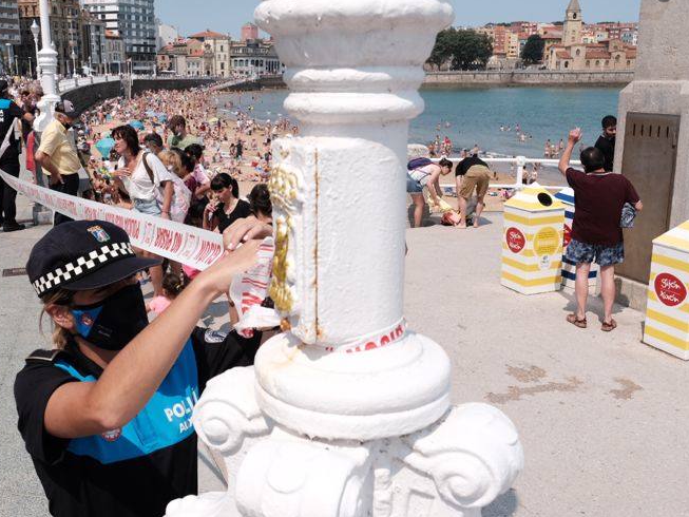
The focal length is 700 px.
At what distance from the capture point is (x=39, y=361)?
6.04 ft

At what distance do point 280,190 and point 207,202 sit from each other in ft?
21.6

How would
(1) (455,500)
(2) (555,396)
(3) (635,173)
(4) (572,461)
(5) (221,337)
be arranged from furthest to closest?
1. (3) (635,173)
2. (2) (555,396)
3. (4) (572,461)
4. (5) (221,337)
5. (1) (455,500)

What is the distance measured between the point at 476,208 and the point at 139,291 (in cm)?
1003

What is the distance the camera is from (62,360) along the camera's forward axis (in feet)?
6.17

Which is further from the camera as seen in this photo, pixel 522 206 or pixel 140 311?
pixel 522 206

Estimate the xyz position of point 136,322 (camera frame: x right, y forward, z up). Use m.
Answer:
(-0.59, 1.98, -0.18)

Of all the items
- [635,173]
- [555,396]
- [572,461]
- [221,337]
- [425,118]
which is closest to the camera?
[221,337]

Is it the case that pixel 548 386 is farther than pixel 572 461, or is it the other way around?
pixel 548 386

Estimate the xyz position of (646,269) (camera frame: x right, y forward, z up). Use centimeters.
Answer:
(301, 722, -11)

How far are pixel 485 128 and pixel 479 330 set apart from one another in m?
60.2

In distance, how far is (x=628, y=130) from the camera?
7329mm

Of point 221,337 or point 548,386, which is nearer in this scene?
point 221,337

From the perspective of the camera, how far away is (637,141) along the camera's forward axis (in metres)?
7.24

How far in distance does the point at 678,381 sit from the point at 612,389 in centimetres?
58

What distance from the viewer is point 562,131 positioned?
2462 inches

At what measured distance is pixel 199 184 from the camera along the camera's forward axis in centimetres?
794

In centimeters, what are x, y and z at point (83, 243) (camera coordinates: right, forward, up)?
(-70, 186, 4)

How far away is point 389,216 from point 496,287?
664 centimetres

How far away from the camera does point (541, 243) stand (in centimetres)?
759

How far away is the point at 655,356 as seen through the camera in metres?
6.02

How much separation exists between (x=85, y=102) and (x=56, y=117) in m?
43.7

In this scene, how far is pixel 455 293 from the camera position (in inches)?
301
